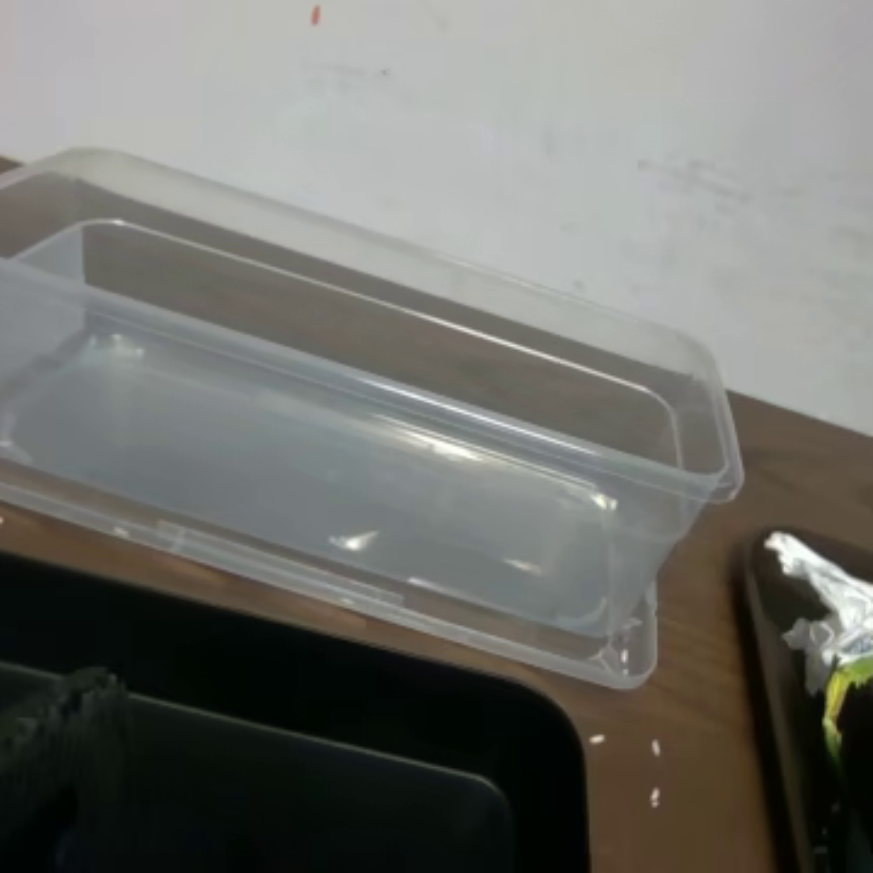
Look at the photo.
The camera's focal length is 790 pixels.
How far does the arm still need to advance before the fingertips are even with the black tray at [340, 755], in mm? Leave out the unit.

120

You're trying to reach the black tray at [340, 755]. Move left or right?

left

